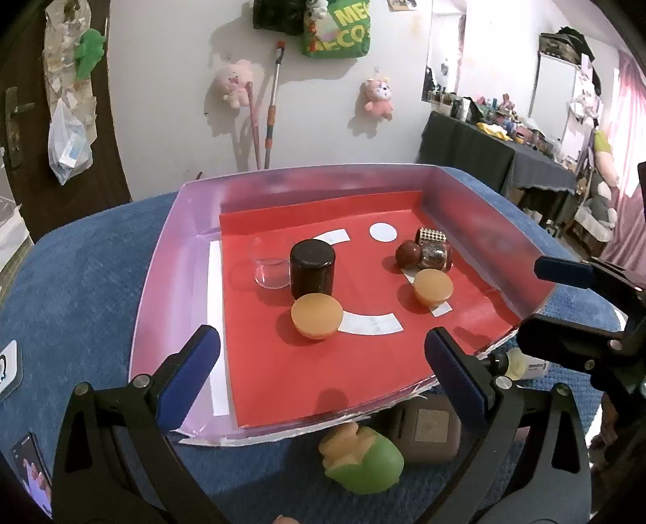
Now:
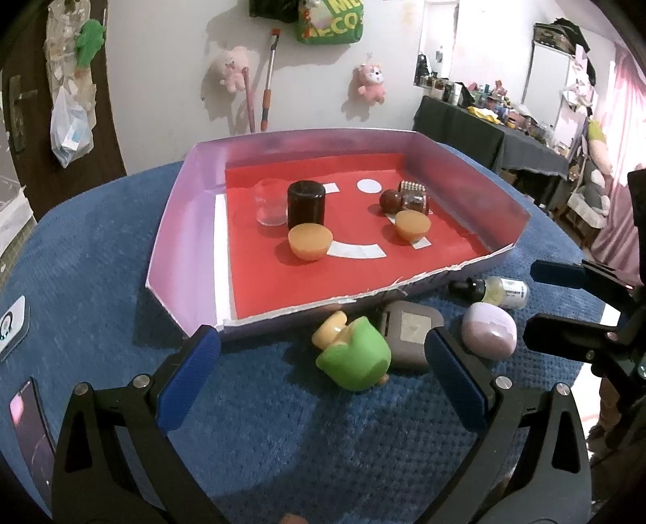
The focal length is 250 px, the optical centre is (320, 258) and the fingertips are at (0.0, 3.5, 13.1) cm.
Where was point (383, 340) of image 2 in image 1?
[396, 450]
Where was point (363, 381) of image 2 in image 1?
[375, 488]
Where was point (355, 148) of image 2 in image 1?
[366, 186]
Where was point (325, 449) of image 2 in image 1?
out of view
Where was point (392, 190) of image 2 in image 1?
[410, 243]
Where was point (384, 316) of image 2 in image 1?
[399, 416]
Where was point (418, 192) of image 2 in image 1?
[438, 245]
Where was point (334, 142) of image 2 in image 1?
[343, 179]
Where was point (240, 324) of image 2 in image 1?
[239, 445]
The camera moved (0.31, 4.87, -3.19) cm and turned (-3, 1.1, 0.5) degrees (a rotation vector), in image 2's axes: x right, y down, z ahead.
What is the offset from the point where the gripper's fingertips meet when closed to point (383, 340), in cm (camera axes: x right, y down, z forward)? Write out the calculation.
Same point in image 1: (396, 450)
Lens distortion: too large to triangulate
Estimated depth ~ 13.2 cm
Right of the camera ~ 3.5 cm
Down from the camera ~ 4.6 cm
From the fingertips = (right, down, depth) - fingertips = (3.5, 4.6, 13.2) - (0.0, 3.5, 13.1) = (3.5, 1.1, 0.1) cm
Between the fingers? maybe
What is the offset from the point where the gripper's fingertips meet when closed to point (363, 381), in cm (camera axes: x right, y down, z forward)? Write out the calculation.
Same point in image 1: (375, 488)
Lens distortion: too large to triangulate
Estimated depth ~ 12.3 cm
Right of the camera ~ 2.4 cm
Down from the camera ~ 6.7 cm
From the fingertips = (right, down, depth) - fingertips = (2.4, 6.7, 12.3) - (0.0, 3.5, 13.1) = (2.4, 3.2, -0.8) cm
Between the fingers? no
